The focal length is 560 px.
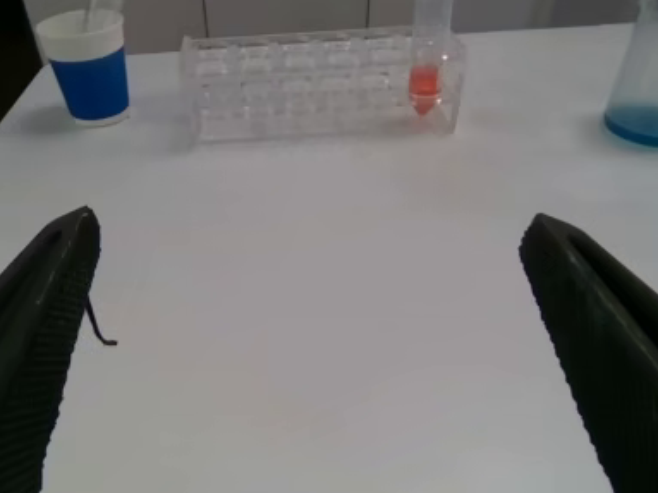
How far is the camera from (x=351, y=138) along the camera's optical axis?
19.52 inches

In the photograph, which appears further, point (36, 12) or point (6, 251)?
point (36, 12)

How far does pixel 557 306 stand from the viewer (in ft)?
0.367

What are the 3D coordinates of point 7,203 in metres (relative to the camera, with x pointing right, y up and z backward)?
(-0.257, 0.035, -0.414)

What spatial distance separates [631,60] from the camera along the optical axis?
472 mm

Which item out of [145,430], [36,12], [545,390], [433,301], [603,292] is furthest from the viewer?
[36,12]

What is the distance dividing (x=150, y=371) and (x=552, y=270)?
0.240 metres

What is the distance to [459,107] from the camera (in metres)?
0.545

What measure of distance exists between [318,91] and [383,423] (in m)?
0.297

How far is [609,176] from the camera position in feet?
1.502

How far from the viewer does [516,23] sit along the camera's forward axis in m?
1.191

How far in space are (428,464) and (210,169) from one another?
0.292 metres

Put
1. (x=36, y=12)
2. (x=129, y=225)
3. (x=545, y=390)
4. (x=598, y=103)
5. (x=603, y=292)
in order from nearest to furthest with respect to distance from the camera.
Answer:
(x=603, y=292) → (x=545, y=390) → (x=129, y=225) → (x=598, y=103) → (x=36, y=12)

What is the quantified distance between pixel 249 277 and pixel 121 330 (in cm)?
8.7

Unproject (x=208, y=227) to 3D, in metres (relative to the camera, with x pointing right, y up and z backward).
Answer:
(-0.088, 0.014, -0.396)

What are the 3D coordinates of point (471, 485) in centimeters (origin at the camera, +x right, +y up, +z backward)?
(6.3, -10.8, -25.9)

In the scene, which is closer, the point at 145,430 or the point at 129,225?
the point at 145,430

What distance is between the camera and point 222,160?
467 millimetres

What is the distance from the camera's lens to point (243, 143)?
1.607 feet

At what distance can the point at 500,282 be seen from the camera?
1.187 feet

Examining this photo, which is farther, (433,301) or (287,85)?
(287,85)

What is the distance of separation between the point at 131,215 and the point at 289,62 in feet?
0.620

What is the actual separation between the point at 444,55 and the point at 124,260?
309 mm
